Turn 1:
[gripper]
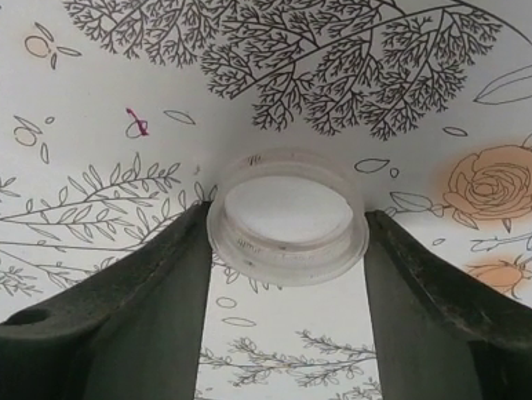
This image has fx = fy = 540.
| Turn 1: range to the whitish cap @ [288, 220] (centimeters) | 15 |
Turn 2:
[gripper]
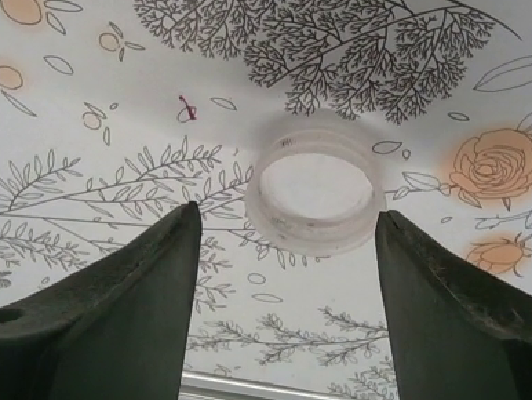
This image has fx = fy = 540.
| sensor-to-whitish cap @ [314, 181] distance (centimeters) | 17 |
